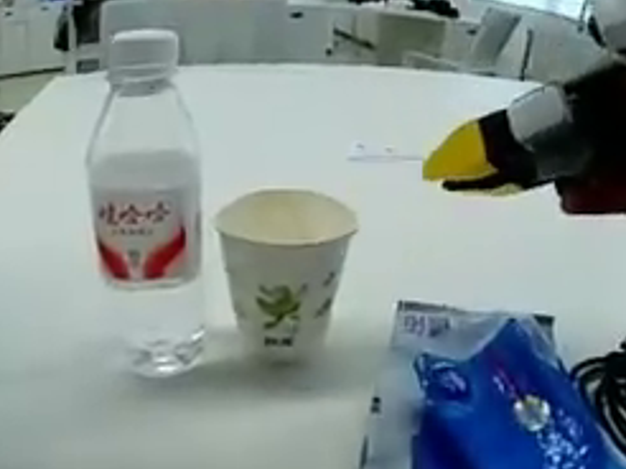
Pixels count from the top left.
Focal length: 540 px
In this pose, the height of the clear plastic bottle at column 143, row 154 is 17cm.
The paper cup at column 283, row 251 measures 6cm across.
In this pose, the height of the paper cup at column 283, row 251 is 8cm.
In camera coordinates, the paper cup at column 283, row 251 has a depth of 25cm.
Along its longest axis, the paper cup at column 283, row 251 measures 9cm.
